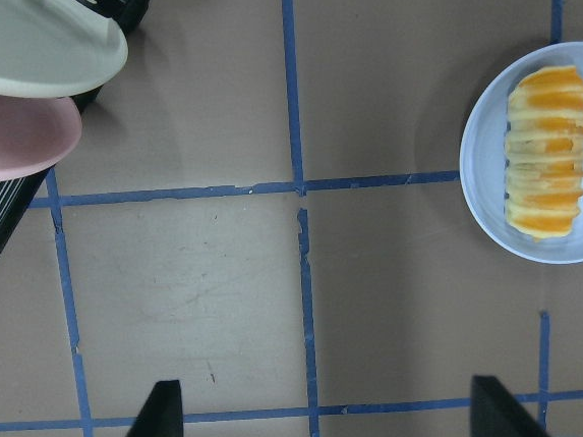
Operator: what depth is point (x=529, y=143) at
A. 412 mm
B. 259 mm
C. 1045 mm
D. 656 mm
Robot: A
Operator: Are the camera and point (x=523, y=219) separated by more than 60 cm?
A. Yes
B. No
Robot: B
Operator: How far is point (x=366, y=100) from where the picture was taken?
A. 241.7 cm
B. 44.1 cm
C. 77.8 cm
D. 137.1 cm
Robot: B
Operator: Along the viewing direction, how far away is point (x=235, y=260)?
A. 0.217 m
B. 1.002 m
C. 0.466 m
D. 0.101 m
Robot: C
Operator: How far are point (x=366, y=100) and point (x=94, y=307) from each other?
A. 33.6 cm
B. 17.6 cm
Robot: A
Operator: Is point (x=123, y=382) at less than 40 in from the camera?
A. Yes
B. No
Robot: A
